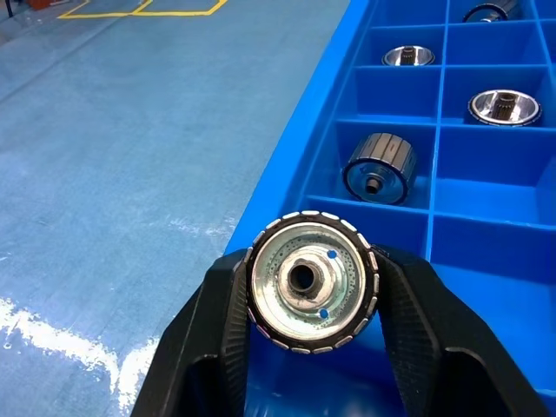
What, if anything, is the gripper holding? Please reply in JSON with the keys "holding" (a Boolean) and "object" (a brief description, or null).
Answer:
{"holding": true, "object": "round metal part with a dark ridged rim and a hole in its centre"}
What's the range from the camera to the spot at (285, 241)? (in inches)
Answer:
3.9
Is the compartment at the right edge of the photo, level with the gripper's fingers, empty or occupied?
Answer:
Empty
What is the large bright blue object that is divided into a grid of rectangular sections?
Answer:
A compartmented tray
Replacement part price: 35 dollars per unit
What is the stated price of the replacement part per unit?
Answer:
The stated price of the replacement part is 35 dollars per unit.
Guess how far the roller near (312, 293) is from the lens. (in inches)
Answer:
3.7
